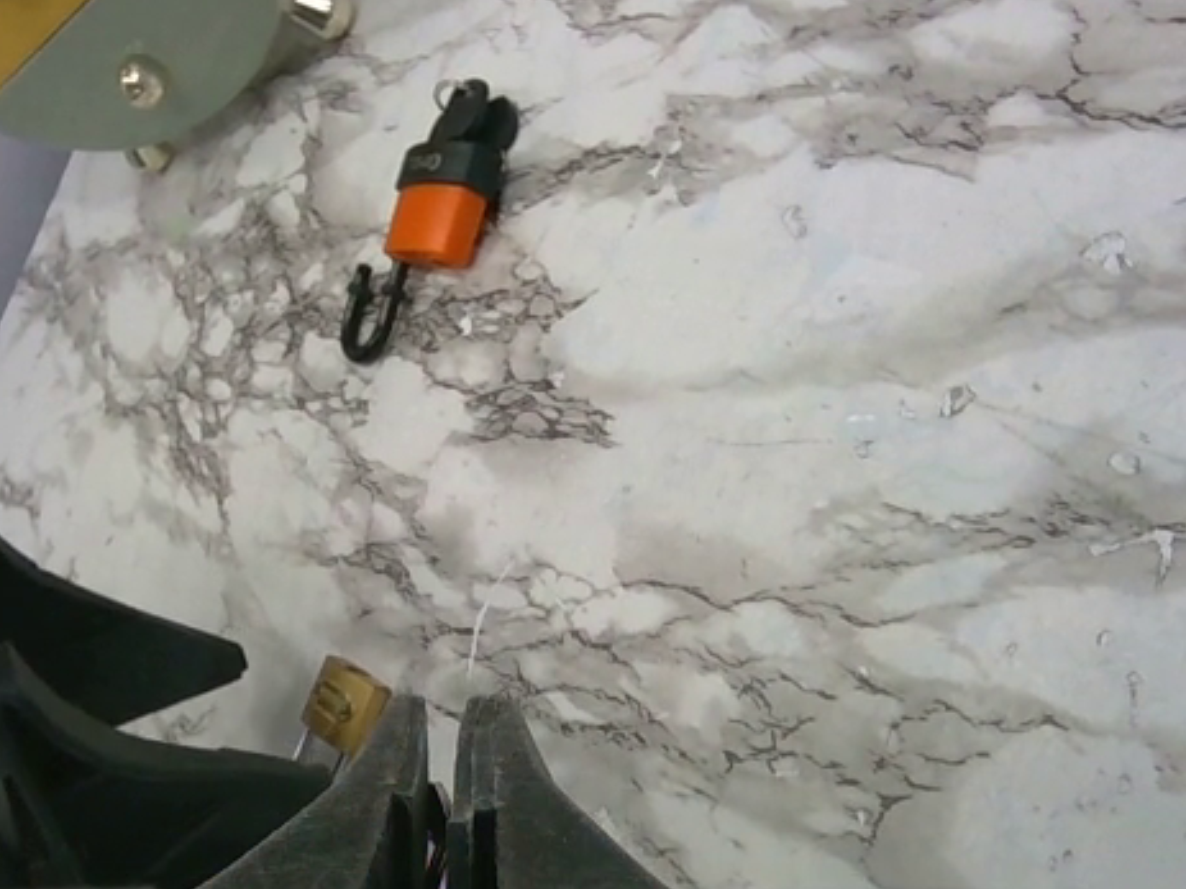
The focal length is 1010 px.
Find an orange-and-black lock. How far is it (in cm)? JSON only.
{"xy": [452, 178], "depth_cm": 36.4}
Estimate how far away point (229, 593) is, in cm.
43.0
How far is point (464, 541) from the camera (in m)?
0.346
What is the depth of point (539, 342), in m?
0.347
